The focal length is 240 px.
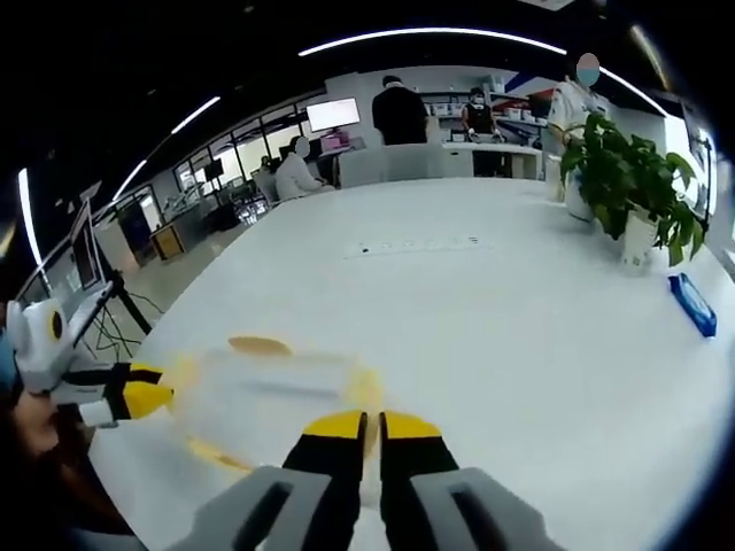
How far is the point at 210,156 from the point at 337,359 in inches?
226.37

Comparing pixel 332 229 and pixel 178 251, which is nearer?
pixel 332 229

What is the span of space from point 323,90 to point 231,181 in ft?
8.382

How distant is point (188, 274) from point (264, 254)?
253.7cm

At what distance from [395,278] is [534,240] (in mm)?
297

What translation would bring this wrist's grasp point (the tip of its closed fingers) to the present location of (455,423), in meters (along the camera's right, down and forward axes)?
(0.063, 0.059, 0.048)

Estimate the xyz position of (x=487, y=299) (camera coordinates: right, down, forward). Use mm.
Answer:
(155, 11, 290)

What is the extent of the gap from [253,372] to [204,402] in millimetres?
82

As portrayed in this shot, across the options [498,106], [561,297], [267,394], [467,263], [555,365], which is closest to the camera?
[555,365]

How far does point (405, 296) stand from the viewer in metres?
0.326

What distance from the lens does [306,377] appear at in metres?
0.245

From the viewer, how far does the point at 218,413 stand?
0.692 ft

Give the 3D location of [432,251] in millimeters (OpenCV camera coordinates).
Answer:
(111, -68, 409)

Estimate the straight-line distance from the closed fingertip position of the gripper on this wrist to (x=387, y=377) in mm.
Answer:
107

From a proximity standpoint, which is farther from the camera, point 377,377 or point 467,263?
point 467,263

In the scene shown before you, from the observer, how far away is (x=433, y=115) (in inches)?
128.47

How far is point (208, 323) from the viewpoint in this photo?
364mm

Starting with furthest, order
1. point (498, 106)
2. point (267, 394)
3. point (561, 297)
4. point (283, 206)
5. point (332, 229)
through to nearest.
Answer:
1. point (498, 106)
2. point (283, 206)
3. point (332, 229)
4. point (561, 297)
5. point (267, 394)

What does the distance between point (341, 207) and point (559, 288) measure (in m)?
0.650

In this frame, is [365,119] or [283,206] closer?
[283,206]

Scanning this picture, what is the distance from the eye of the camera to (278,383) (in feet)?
0.794

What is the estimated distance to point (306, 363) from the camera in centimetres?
26.2

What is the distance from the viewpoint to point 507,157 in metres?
2.528

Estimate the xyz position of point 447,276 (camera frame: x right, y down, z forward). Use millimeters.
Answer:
(116, -22, 346)

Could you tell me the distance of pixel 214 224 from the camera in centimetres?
354.9

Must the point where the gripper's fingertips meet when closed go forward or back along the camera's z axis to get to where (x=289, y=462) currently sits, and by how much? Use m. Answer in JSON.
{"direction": "back", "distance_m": 0.066}

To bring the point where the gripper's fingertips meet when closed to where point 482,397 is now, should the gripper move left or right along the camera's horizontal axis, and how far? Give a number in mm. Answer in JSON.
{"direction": "right", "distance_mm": 93}
